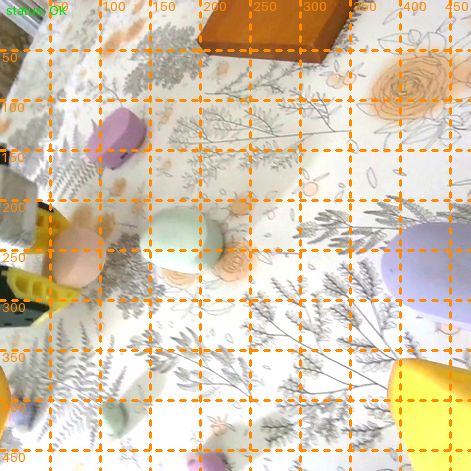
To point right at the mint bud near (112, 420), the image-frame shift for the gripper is down.
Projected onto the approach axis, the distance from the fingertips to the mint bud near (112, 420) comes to 10cm.
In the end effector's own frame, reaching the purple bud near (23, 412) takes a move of 14cm to the left, 20cm down and 16cm forward.
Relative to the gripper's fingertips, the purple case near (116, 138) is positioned 7cm to the left, 1cm up and 27cm forward.
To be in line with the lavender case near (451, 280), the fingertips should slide 10cm to the right.
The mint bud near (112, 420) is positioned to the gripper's left.
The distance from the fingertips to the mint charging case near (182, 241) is 15cm.
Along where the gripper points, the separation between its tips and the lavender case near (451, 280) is 6cm.
